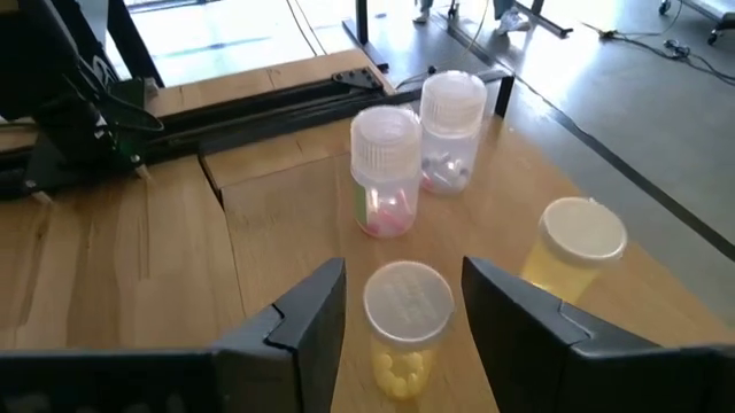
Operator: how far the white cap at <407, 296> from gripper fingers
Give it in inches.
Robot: Roughly 0.3in.
